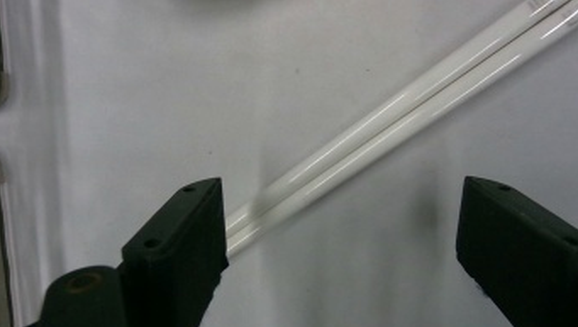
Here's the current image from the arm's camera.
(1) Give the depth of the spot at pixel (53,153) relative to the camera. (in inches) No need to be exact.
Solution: Maybe 6 inches.
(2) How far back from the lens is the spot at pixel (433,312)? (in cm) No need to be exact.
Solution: That's 12 centimetres.
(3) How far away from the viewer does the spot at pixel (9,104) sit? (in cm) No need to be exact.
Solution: About 15 centimetres.
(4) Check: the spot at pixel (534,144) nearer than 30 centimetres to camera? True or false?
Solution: True.
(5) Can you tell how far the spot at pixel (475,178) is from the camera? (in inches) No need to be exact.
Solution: Its depth is about 3 inches.
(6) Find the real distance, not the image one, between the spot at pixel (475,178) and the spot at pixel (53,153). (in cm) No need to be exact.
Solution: Just about 15 centimetres.
